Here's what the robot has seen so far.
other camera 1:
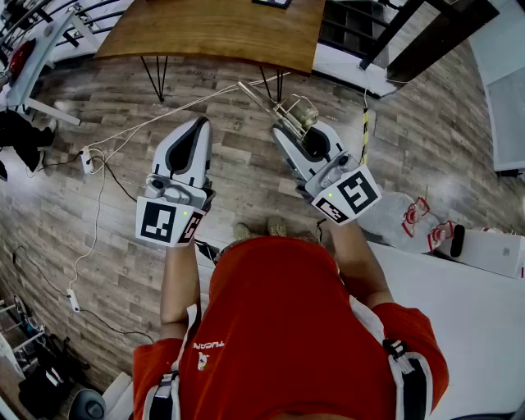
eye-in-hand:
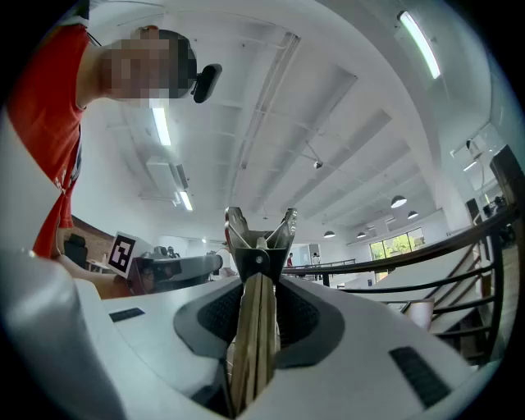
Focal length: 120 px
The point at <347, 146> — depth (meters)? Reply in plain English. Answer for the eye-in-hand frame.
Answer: That's 2.78 m.
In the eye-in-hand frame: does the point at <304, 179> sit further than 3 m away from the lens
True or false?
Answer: true
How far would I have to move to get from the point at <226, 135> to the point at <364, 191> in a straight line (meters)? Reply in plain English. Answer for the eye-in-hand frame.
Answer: My estimate is 5.49 m.
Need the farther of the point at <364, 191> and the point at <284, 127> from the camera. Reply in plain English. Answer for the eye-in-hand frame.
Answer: The point at <364, 191> is the farther one.
